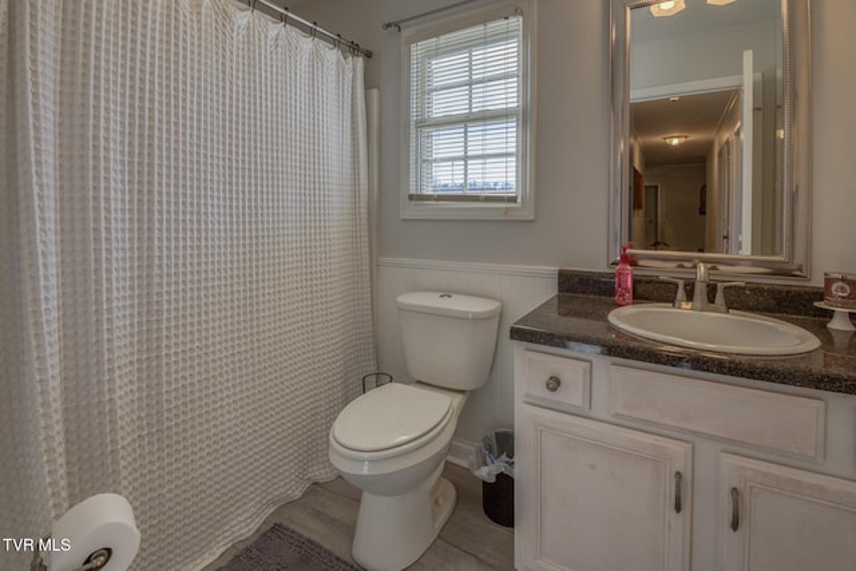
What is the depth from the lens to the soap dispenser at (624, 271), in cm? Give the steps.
Opposite edges: (624, 245), (623, 305)
Real span parallel to the image plane: about 21.2 cm
Span in the image = sqrt((624 - 623)^2 + (305 - 245)^2) = 60 px
Focal length: about 440 px
Depth = focal length * real span / span in the image = 440 * 21.2 / 60 = 155.5 cm
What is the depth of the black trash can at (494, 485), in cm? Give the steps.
Opposite edges: (500, 429), (500, 526)
Real span parallel to the image plane: about 36.7 cm
Span in the image = 526 - 429 = 97 px
Depth = focal length * real span / span in the image = 440 * 36.7 / 97 = 166.5 cm
